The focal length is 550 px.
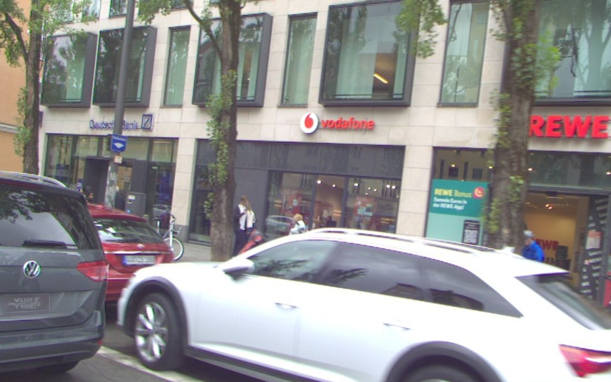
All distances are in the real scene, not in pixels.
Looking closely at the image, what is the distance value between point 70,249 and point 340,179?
17.0m

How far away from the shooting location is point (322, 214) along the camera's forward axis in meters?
22.9

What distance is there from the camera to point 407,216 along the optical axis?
16771mm

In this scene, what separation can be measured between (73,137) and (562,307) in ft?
84.4

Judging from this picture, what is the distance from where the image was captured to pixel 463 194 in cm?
1613

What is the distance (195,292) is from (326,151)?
14.0m

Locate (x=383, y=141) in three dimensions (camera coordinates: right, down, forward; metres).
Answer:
(2.45, -1.50, 17.45)

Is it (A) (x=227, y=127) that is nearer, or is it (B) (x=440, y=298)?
(B) (x=440, y=298)

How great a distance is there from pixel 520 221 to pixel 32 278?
736 centimetres

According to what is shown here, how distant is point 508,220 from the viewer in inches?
344

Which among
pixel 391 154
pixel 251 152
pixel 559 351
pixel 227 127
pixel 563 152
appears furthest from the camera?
pixel 251 152

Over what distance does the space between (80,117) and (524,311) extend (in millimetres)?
25175

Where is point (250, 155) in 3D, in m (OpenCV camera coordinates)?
(-1.99, -1.23, 20.43)

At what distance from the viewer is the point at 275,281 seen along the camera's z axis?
459 cm

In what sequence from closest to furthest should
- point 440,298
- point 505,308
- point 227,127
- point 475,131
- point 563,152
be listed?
point 505,308 < point 440,298 < point 227,127 < point 563,152 < point 475,131

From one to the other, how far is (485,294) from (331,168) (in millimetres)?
14891

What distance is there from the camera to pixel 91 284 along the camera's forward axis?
395 centimetres

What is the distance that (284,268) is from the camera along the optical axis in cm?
459

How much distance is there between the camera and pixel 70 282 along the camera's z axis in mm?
3716

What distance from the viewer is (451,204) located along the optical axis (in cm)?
1626

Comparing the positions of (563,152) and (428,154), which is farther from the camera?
(428,154)

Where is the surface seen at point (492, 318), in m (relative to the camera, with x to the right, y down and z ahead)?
(1.26, 0.82, 3.61)
